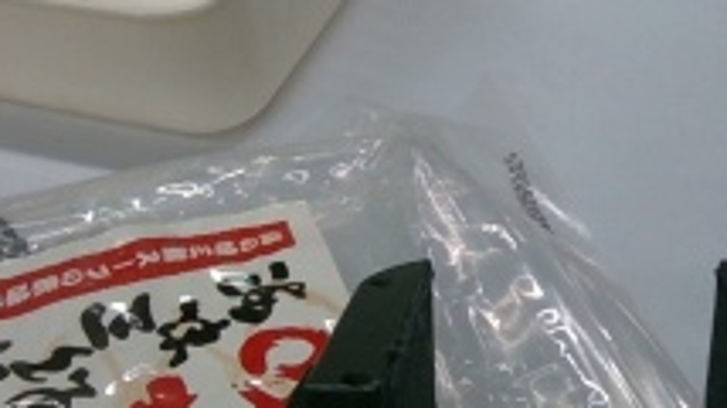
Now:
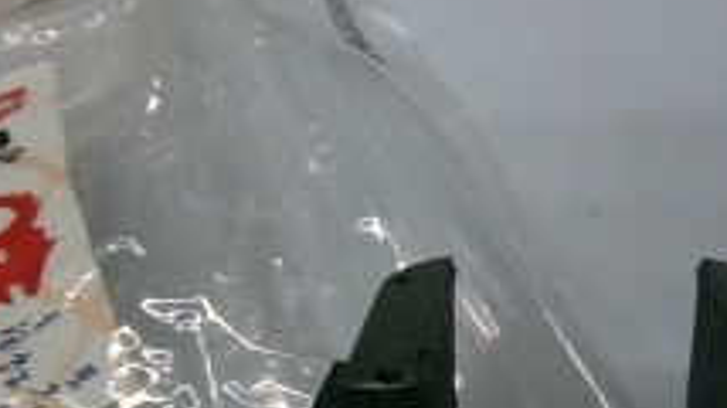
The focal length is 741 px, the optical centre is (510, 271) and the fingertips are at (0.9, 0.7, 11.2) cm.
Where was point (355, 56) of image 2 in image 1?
[536, 231]
